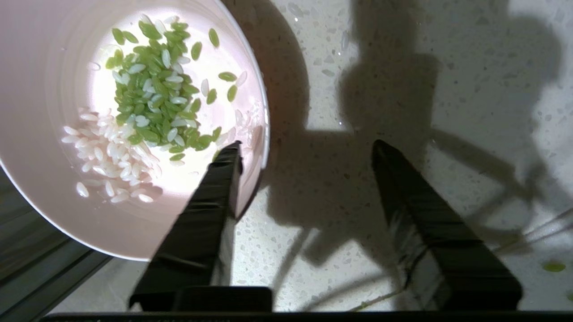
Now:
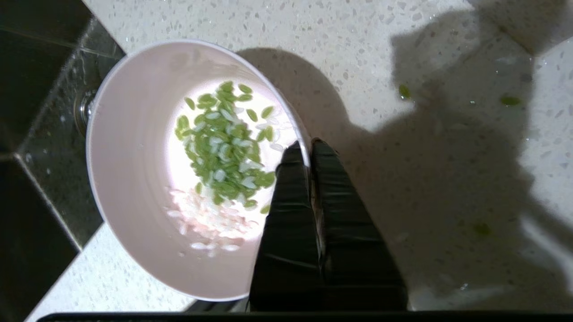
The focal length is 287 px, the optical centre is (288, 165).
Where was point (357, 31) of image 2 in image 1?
out of view
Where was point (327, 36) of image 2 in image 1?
out of view
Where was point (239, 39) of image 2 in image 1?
out of view
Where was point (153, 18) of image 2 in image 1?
out of view
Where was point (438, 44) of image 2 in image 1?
out of view
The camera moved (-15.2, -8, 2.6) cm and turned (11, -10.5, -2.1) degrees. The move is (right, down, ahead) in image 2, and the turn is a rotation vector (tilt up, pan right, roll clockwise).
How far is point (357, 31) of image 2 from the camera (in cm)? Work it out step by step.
Match in image 1: out of view, so can't triangulate
Depth by eye ≈ 15.4 cm
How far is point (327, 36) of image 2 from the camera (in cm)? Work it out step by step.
Match in image 1: out of view, so can't triangulate
Depth by eye ≈ 16.0 cm
